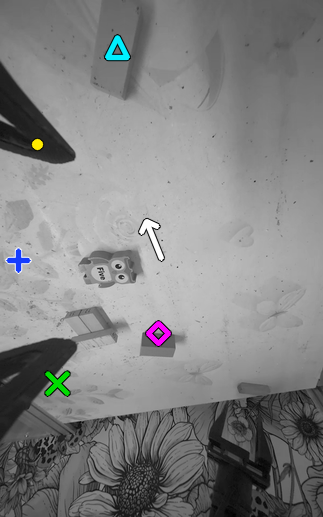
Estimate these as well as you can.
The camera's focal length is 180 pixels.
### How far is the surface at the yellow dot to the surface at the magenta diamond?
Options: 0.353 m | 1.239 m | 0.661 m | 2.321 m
0.353 m

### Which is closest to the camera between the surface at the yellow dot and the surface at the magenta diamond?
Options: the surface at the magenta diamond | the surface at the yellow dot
the surface at the yellow dot

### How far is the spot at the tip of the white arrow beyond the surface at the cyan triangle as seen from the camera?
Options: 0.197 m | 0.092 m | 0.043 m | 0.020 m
0.092 m

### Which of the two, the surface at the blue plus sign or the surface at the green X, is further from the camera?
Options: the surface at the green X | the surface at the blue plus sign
the surface at the green X

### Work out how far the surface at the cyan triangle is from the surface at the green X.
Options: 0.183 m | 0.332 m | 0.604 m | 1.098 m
0.604 m

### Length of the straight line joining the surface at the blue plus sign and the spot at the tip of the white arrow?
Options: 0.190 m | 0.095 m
0.190 m

